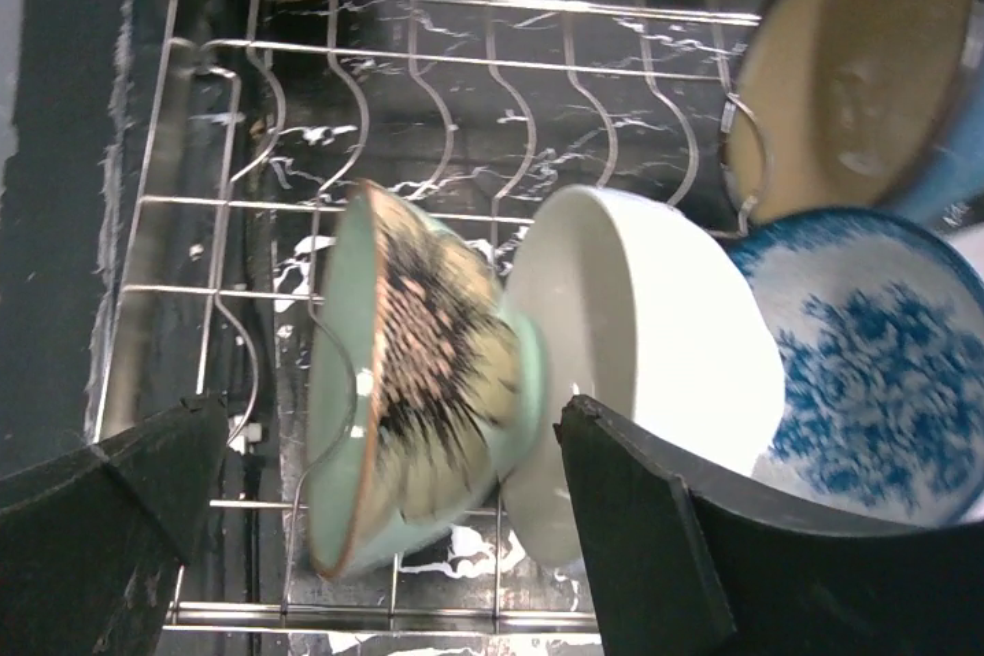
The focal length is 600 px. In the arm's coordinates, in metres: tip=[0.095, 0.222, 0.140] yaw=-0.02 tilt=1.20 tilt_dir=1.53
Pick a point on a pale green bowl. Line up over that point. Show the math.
Pale green bowl: pixel (443, 348)
Spot straight below the gripper: (390, 403)
Error right in the picture ≈ 0.013 m
Error up in the picture ≈ 0.012 m
Picture right, in the arm's axes = (cos(yaw), sin(yaw)) = (cos(-0.02), sin(-0.02)) = (1.000, -0.020)
Picture up, in the arm's axes = (-sin(yaw), cos(yaw)) = (0.020, 1.000)
Move = error right × picture right + error up × picture up = 0.013 × (1.000, -0.020) + 0.012 × (0.020, 1.000) = (0.013, 0.012) m
New position = tip + move = (0.095, 0.222) + (0.013, 0.012) = (0.108, 0.234) m
Length of the move = √(0.013² + 0.012²) = 0.018 m
Lined up before moving (within 0.02 m)? 0.018 < 0.02, so yes
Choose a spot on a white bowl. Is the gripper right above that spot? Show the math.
White bowl: pixel (700, 388)
Spot straight below the gripper: (390, 403)
Error right in the picture ≈ 0.072 m
Error up in the picture ≈ 0.000 m
Picture right, in the arm's axes = (cos(yaw), sin(yaw)) = (cos(-0.02), sin(-0.02)) = (1.000, -0.020)
Picture up, in the arm's axes = (-sin(yaw), cos(yaw)) = (0.020, 1.000)
Move = error right × picture right + error up × picture up = 0.072 × (1.000, -0.020) + 0.000 × (0.020, 1.000) = (0.072, -0.001) m
New position = tip + move = (0.095, 0.222) + (0.072, -0.001) = (0.167, 0.221) m
Length of the move = √(0.072² + (-0.001)²) = 0.072 m
Lined up (within 0.02 m)? 0.072 ≥ 0.02, so no
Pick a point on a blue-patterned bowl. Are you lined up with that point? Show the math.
Blue-patterned bowl: pixel (879, 307)
Spot straight below the gripper: (390, 403)
Error right in the picture ≈ 0.174 m
Error up in the picture ≈ 0.042 m
Picture right, in the arm's axes = (cos(yaw), sin(yaw)) = (cos(-0.02), sin(-0.02)) = (1.000, -0.020)
Picture up, in the arm's axes = (-sin(yaw), cos(yaw)) = (0.020, 1.000)
Move = error right × picture right + error up × picture up = 0.174 × (1.000, -0.020) + 0.042 × (0.020, 1.000) = (0.175, 0.039) m
New position = tip + move = (0.095, 0.222) + (0.175, 0.039) = (0.270, 0.261) m
Length of the move = √(0.175² + 0.039²) = 0.179 m
Lined up (within 0.02 m)? 0.179 ≥ 0.02, so no
